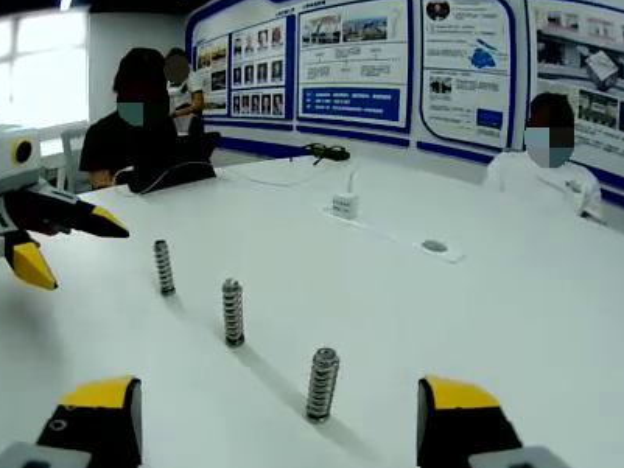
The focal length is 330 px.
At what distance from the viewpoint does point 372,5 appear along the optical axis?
2.057 metres

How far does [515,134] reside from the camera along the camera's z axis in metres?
1.694

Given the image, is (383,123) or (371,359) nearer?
(371,359)

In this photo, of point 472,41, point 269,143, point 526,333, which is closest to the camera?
point 526,333

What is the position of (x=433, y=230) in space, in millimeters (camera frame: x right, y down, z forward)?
(204, -5, 524)

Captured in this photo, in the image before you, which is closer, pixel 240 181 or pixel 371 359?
pixel 371 359

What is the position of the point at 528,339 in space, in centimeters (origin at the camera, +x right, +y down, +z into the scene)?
(21.6, 10.4, 26.0)

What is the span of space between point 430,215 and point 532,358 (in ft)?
1.299

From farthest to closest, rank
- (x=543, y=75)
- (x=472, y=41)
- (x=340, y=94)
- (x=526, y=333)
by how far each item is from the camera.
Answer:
(x=340, y=94) → (x=472, y=41) → (x=543, y=75) → (x=526, y=333)

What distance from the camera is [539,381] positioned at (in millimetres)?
207

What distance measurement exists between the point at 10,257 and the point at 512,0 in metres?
2.426

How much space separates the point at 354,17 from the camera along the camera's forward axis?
7.242ft

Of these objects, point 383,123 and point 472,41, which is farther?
point 383,123

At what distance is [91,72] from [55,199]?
15.208 feet

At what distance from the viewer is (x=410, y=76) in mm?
2086

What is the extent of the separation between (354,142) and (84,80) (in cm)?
369.3

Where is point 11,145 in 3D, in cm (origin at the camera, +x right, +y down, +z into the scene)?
(-26.9, -8.1, 19.4)

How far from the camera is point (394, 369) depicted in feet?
0.773

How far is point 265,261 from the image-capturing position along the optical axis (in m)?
0.395

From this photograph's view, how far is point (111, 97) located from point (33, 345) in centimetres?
473.3

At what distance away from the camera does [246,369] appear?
0.229 metres

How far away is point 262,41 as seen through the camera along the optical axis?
3000 mm

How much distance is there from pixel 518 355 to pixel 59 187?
2.270 m
